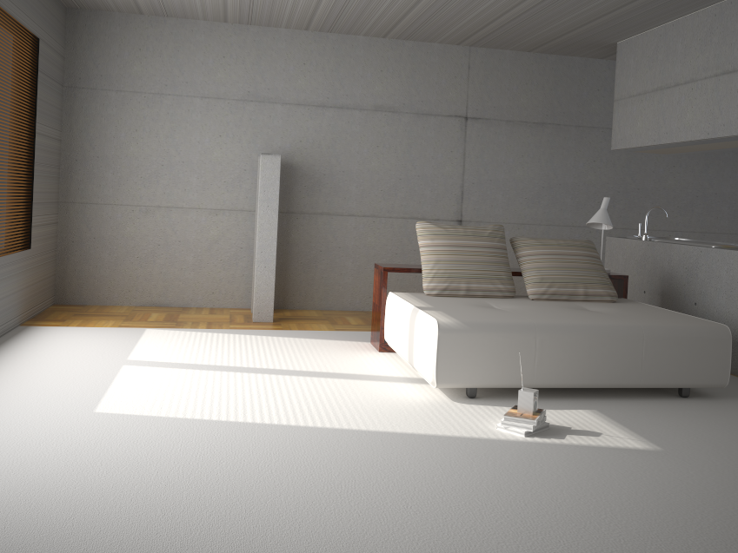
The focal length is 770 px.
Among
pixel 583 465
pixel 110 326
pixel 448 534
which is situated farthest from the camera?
pixel 110 326

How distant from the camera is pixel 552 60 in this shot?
9.00 m

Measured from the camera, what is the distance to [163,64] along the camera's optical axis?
8.24 metres

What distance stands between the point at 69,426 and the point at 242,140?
4908mm

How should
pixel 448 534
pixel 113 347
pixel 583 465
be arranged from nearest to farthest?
pixel 448 534 < pixel 583 465 < pixel 113 347

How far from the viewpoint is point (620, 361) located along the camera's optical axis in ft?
16.9

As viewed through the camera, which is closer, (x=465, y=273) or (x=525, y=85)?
(x=465, y=273)

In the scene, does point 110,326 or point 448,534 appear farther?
point 110,326

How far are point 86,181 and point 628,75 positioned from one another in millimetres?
5873

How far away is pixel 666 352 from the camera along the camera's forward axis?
5215 mm

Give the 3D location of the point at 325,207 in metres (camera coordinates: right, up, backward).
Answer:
(-0.49, 0.79, -8.71)

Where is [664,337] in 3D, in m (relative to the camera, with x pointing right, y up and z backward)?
(2.01, -0.41, -5.20)

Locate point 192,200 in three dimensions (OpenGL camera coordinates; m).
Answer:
(-1.93, 0.84, -8.44)

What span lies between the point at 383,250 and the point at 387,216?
0.39 meters

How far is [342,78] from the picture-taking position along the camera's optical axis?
28.2 feet

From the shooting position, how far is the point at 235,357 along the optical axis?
6053 mm

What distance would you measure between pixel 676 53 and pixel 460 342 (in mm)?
4035

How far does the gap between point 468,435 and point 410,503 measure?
107cm

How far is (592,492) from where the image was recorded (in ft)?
11.5

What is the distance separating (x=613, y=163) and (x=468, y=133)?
74.6 inches

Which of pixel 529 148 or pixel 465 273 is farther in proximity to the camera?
pixel 529 148

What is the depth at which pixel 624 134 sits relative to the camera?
315 inches

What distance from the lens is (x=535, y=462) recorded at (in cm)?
388
